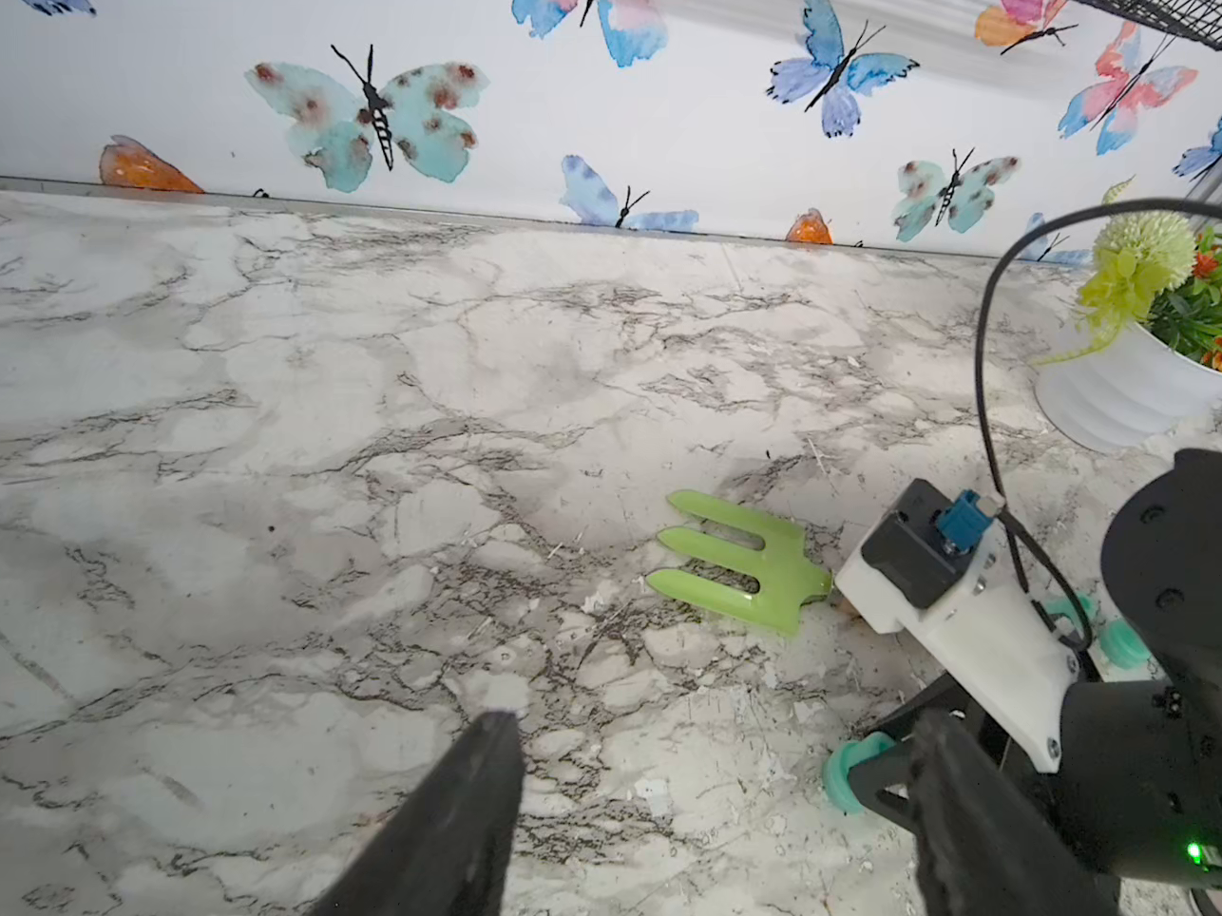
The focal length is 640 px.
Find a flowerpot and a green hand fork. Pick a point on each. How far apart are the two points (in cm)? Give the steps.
Flowerpot: at (1113, 396), depth ≈ 50.3 cm
Green hand fork: at (796, 582), depth ≈ 37.4 cm
Offset across the image ≈ 28.4 cm
Depth offset = 50.3 − 37.4 = 12.9 cm
Distance = √(offset across the image² + depth offset²) = √(28.4² + 12.9²) = 31.2 cm
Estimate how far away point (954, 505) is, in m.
0.222
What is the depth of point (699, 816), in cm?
29.1
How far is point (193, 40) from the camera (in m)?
0.402
